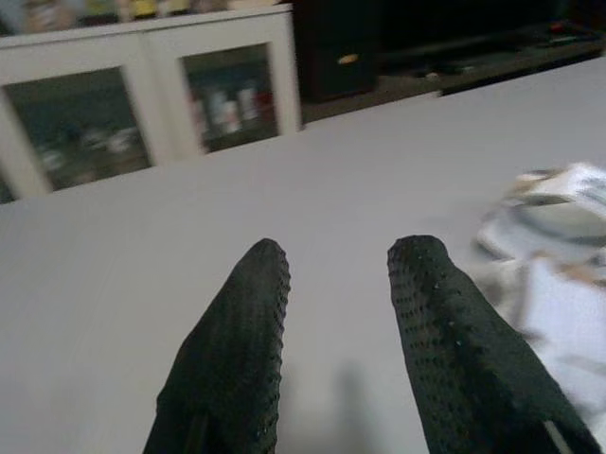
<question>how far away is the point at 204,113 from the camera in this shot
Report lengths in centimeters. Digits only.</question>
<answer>102.5</answer>
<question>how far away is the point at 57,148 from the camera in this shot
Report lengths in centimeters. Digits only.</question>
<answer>90.6</answer>
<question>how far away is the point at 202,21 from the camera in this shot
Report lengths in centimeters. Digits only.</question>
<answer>86.6</answer>
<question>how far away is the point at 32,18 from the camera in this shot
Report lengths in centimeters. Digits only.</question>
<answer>92.8</answer>
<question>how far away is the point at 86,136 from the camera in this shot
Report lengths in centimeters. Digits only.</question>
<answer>92.7</answer>
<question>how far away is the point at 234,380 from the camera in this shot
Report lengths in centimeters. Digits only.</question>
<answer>5.9</answer>
